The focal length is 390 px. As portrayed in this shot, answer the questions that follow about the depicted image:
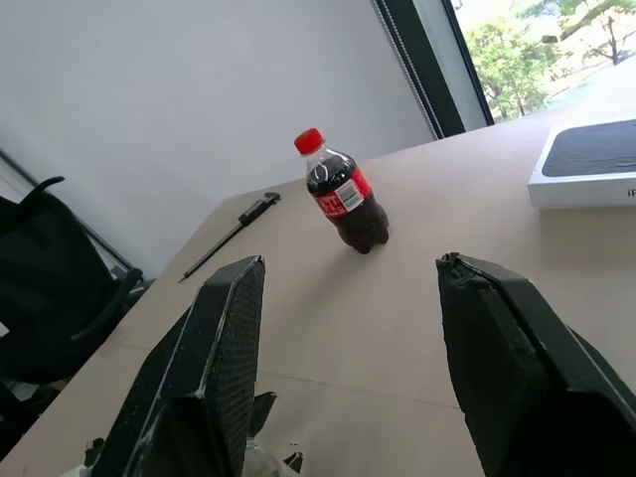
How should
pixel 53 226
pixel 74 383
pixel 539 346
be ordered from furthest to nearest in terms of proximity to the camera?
pixel 53 226, pixel 74 383, pixel 539 346

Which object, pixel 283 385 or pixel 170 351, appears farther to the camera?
pixel 283 385

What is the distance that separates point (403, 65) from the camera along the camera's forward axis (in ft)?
2.37

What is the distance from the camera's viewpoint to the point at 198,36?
0.83 meters

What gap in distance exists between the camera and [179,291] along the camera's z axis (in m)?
0.67

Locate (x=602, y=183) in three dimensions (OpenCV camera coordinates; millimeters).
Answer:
(229, -44, 307)

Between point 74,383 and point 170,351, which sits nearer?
point 170,351

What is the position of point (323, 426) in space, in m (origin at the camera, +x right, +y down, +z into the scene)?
(0.008, 0.156, 0.322)

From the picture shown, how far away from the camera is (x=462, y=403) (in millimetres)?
84

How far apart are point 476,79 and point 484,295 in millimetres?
880

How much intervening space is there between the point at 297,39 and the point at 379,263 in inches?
22.41

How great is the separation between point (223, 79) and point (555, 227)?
76.1cm

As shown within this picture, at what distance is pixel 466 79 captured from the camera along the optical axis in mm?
803

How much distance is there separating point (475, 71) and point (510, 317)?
0.89 meters

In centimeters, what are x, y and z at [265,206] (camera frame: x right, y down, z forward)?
(-8.8, -6.0, 71.3)

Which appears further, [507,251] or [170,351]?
[507,251]

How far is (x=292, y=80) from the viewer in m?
0.83

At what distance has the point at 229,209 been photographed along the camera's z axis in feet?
2.70

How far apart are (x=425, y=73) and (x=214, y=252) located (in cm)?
50.5

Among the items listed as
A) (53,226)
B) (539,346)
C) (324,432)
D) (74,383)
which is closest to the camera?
(539,346)

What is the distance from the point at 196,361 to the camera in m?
0.06

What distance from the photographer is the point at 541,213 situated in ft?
1.16

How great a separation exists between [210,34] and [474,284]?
90.4 centimetres
